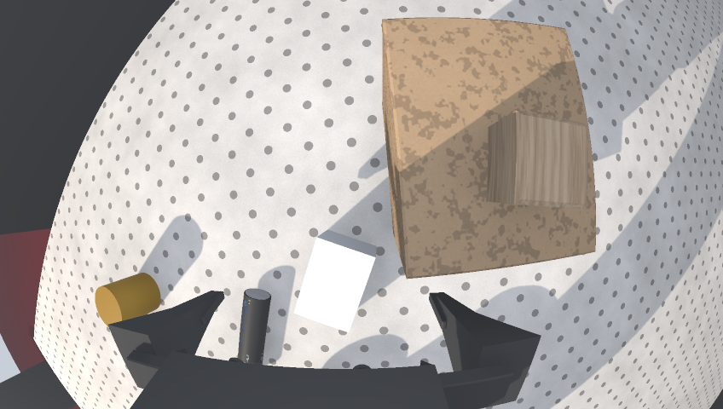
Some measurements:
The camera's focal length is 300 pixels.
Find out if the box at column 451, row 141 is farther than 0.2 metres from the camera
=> No.
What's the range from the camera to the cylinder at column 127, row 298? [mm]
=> 159 millimetres.
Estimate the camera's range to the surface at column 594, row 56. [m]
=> Close to 0.165 metres.
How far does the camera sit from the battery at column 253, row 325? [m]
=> Looks like 0.172 metres.
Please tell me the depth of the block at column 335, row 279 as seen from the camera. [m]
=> It's roughly 0.152 metres from the lens.
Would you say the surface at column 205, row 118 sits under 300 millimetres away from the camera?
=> Yes.
